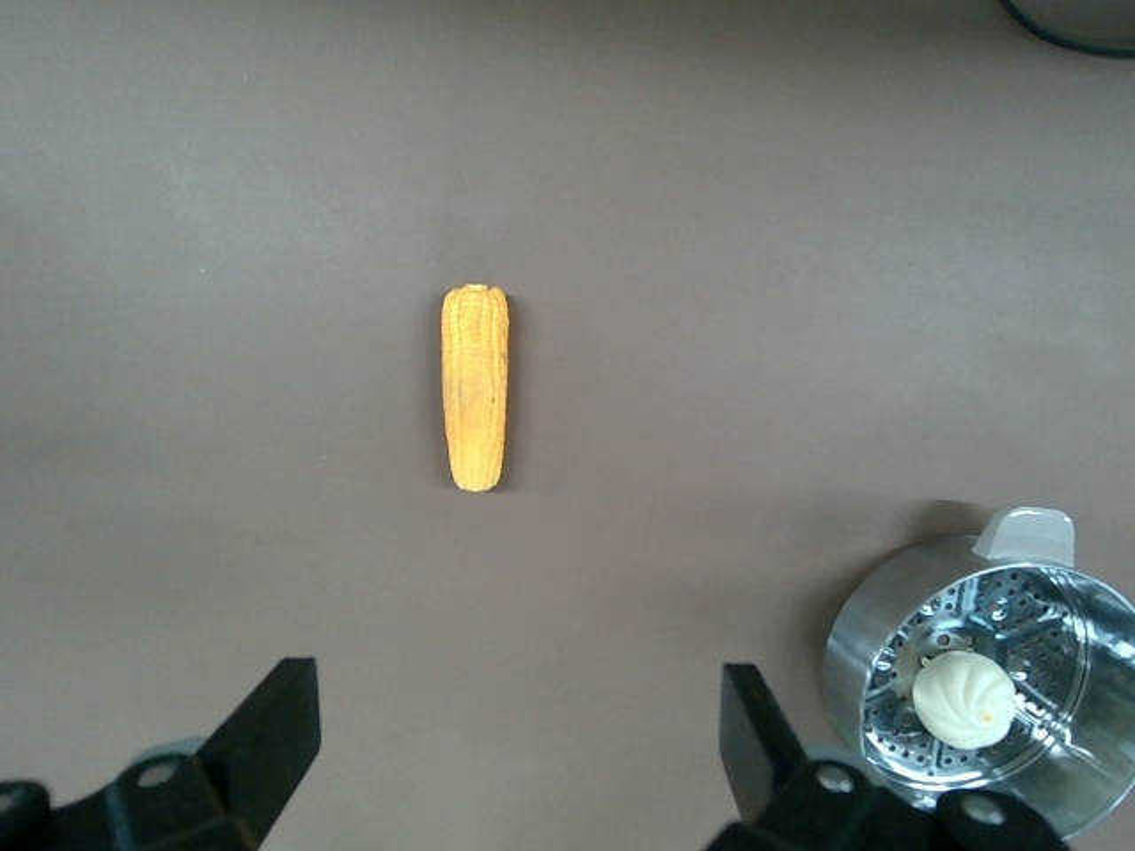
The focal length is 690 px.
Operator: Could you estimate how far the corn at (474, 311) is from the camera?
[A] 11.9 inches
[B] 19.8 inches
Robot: B
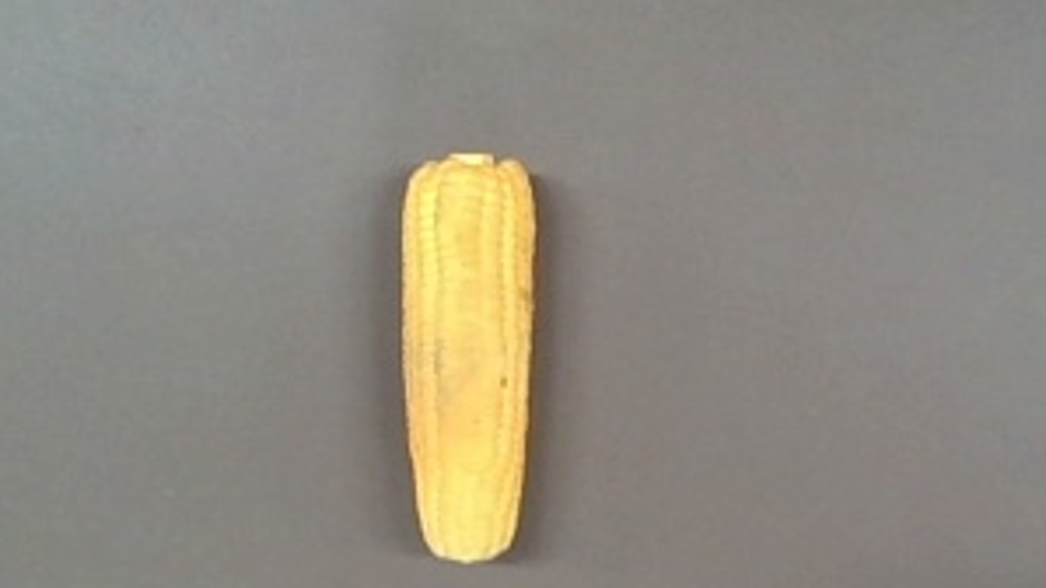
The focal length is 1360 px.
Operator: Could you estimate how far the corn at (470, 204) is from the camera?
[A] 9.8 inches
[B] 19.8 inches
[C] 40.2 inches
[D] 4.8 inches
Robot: B
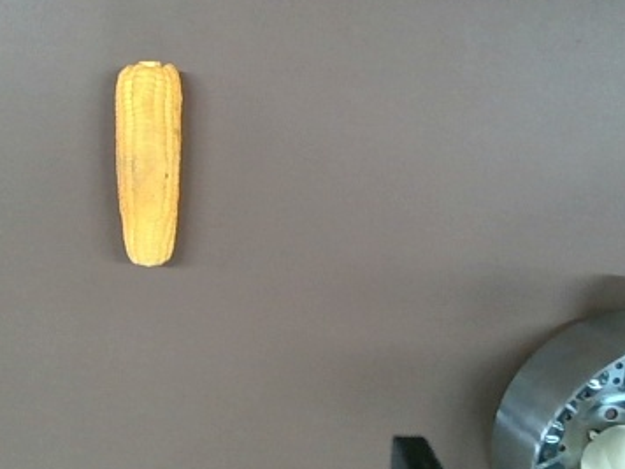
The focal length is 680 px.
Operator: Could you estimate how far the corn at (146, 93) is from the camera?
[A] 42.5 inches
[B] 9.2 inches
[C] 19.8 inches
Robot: C
